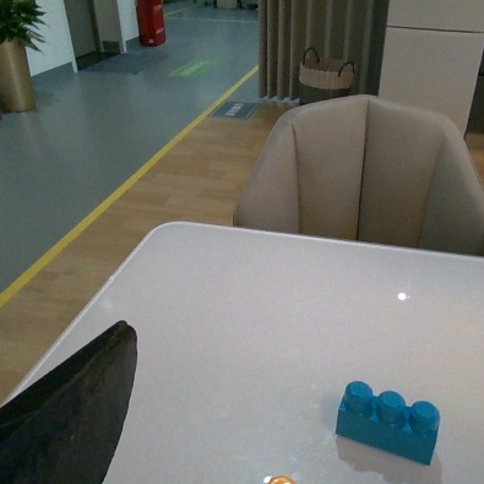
My fingers reach the blue brick at 379,422 once I move 8 cm to the right, 31 cm down and 23 cm forward.
